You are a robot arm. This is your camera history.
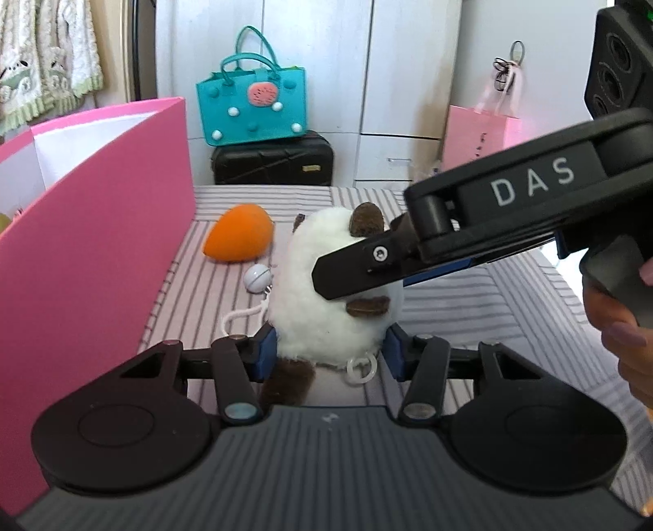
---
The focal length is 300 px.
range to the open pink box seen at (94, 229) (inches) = 4.3
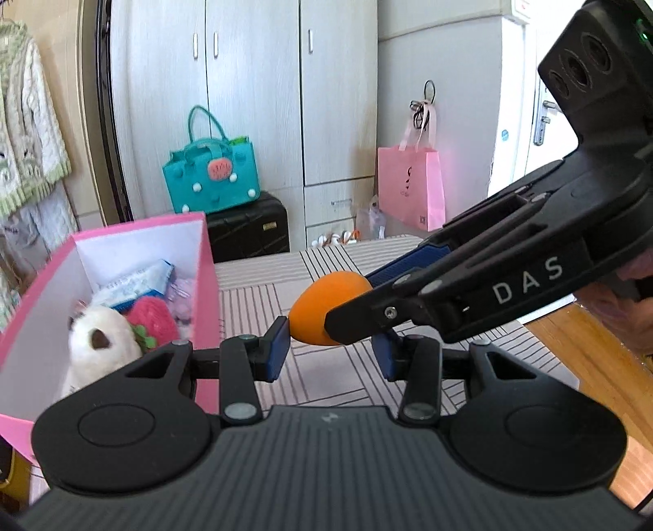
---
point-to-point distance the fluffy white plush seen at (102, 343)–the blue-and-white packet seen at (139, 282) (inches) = 5.9
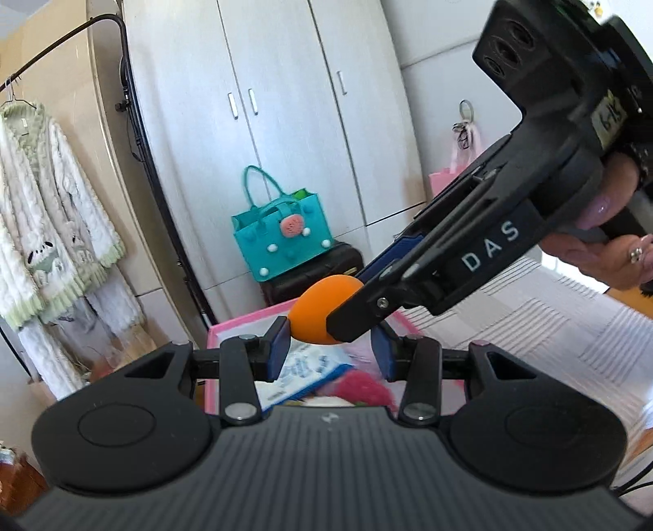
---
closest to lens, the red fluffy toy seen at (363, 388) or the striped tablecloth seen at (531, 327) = red fluffy toy
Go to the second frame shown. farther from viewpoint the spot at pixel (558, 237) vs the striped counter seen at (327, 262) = striped counter seen at (327, 262)
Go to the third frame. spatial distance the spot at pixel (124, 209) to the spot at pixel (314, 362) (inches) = 40.3
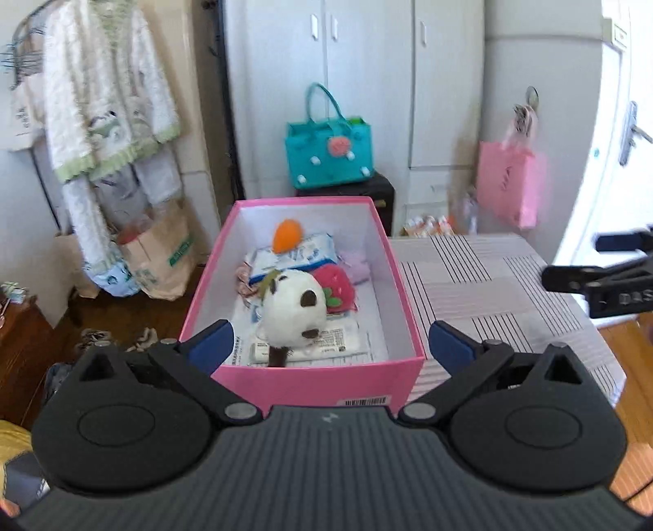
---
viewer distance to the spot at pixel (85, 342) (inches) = 39.6
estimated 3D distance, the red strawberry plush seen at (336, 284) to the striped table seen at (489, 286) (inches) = 10.5
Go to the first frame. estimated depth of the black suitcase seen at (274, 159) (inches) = 31.9
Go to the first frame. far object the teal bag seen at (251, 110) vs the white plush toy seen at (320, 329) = teal bag
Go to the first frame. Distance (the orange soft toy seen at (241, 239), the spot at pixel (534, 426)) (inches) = 7.8
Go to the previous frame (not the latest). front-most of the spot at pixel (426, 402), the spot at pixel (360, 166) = spot at pixel (426, 402)
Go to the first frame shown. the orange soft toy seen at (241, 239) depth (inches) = 8.1
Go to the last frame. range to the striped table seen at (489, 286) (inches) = 17.5
